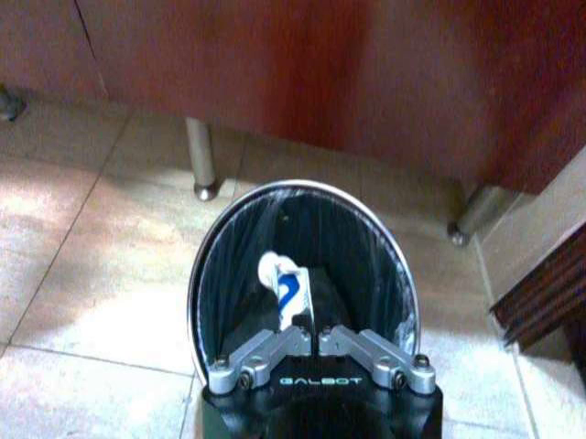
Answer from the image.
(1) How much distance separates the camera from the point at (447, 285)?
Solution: Approximately 67 centimeters.
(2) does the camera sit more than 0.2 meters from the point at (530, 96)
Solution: yes
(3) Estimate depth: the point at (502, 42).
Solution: 38 centimeters, roughly.
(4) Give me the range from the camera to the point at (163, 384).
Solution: 51 centimeters from the camera.
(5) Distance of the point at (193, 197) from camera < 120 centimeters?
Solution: yes
